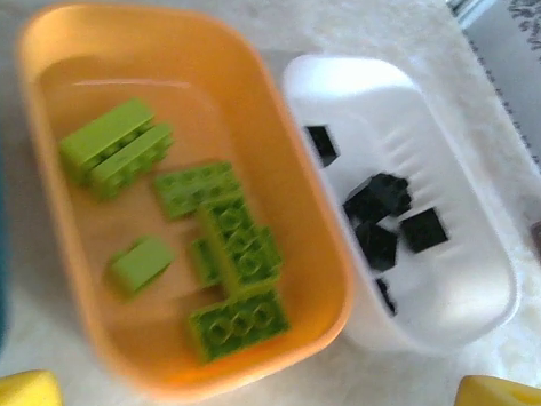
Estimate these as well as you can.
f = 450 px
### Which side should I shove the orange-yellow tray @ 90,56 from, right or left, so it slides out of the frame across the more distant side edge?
Left.

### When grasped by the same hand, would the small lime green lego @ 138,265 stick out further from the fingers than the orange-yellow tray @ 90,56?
No.

